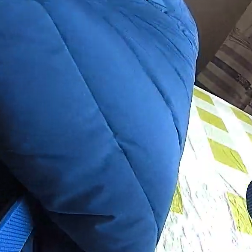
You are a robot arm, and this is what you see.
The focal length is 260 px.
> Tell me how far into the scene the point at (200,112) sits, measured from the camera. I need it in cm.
About 43.6 cm from the camera.
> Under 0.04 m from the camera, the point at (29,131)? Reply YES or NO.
NO
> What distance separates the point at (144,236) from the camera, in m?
About 0.092 m.
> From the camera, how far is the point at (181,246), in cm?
That's 17.2 cm.
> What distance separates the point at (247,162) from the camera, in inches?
The camera is 13.4 in from the point at (247,162).
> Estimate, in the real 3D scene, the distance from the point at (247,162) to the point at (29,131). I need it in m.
Estimated: 0.334 m.
